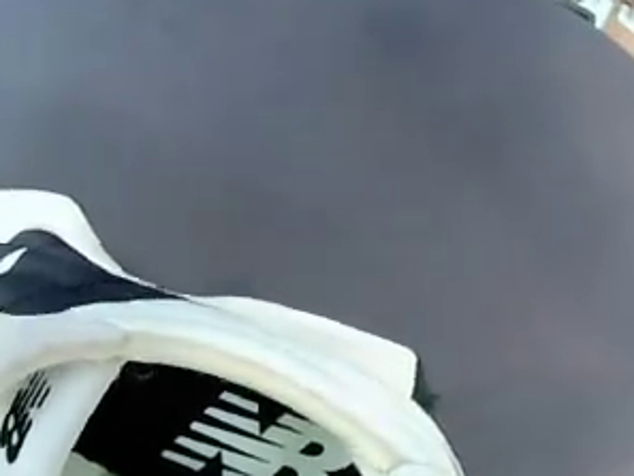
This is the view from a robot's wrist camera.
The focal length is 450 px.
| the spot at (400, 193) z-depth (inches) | 14.0 |
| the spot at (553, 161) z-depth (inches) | 13.9 |
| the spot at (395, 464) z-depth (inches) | 3.1 |
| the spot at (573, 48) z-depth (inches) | 14.3 |
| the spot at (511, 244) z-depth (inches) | 13.7 |
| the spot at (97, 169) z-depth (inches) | 14.5 |
